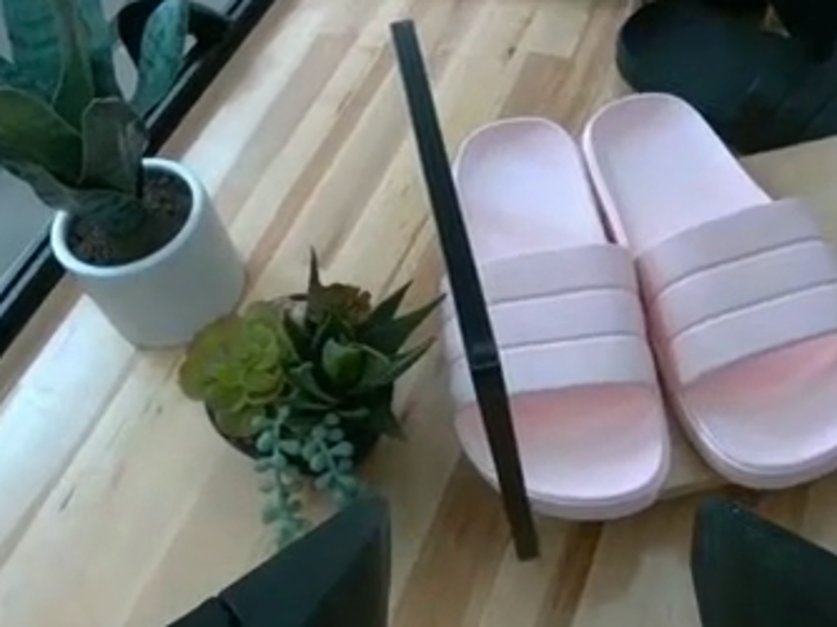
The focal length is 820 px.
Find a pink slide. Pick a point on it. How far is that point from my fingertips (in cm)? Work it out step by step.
Where the fingertips would meet: at (559, 541), depth ≈ 11.0 cm
Pink slide: at (755, 307), depth ≈ 37.3 cm
Ahead = object depth - fingertip depth = 37.3 - 11.0 = 26.3 cm
Right of the fingertips ≈ 11.5 cm
Down from the fingertips ≈ -6.1 cm
Distance = √(ahead² + right² + down²) = √(26.3² + 11.5² + (-6.1)²) = 29.3 cm
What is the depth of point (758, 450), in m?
0.36
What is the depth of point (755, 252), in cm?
38.2
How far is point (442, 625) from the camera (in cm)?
41.5
